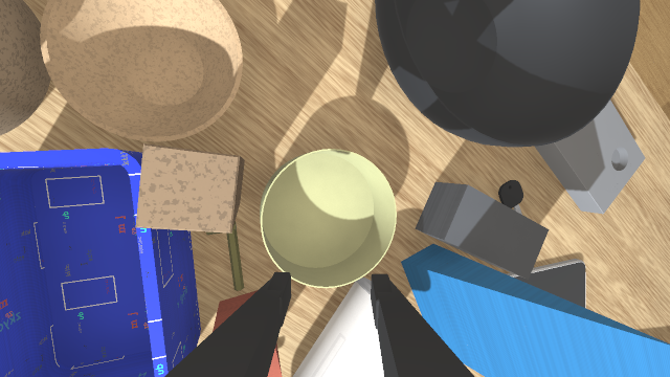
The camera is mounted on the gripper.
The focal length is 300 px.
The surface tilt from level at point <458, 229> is 0 degrees.
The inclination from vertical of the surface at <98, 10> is 40 degrees.
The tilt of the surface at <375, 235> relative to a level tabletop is 89 degrees.
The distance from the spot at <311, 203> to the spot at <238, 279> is 8.4 centimetres.
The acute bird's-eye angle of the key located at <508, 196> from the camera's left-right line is 64 degrees.
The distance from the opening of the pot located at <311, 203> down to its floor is 4.0 centimetres.
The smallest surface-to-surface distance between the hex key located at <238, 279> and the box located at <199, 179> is 1.4 centimetres.
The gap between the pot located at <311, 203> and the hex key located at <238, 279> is 1.9 centimetres.
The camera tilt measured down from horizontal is 74 degrees.
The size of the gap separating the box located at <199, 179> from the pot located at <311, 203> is 1.5 centimetres.
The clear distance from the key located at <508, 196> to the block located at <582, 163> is 4.2 centimetres.
